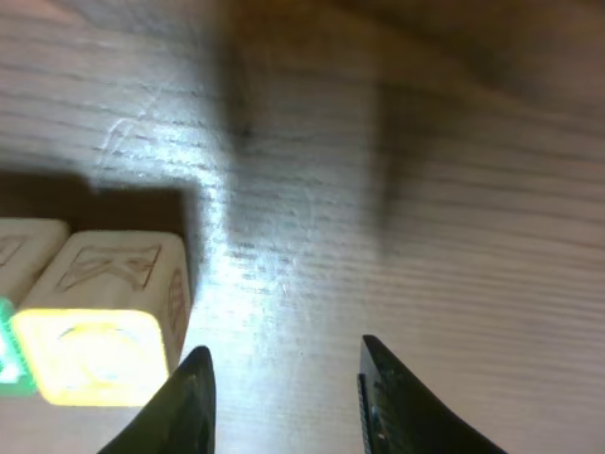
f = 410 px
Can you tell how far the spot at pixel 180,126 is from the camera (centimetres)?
9.2 cm

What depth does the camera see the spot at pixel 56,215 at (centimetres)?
10.1 cm

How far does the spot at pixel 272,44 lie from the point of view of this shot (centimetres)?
8.4 cm

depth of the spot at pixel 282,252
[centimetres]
11.2 cm

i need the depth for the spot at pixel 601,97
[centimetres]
9.6 cm

